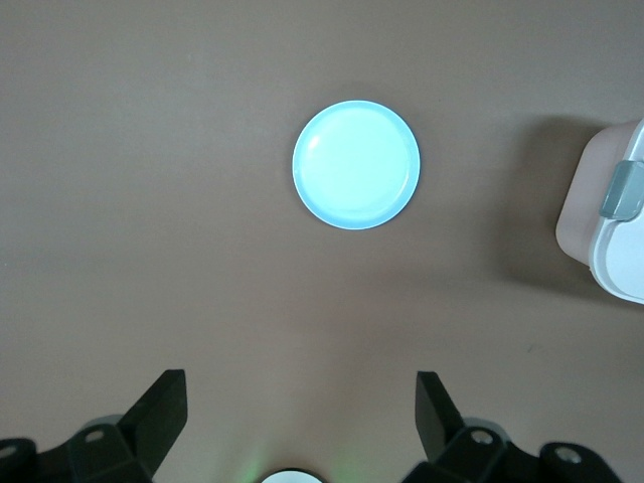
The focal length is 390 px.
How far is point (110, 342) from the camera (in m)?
0.672
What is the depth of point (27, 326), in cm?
67.3
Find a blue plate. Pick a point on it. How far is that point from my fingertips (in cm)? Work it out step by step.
Where the fingertips would meet: pixel (300, 393), depth ≈ 16.4 cm
Blue plate: pixel (356, 158), depth ≈ 58.1 cm
Ahead = object depth − fingertip depth = 58.1 − 16.4 = 41.7 cm
Right of the fingertips ≈ 5.7 cm
Down from the fingertips ≈ -19.2 cm
Straight-line distance = √(ahead² + right² + down²) = √(41.7² + 5.7² + (-19.2)²) = 46.3 cm
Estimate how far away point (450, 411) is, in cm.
11.9
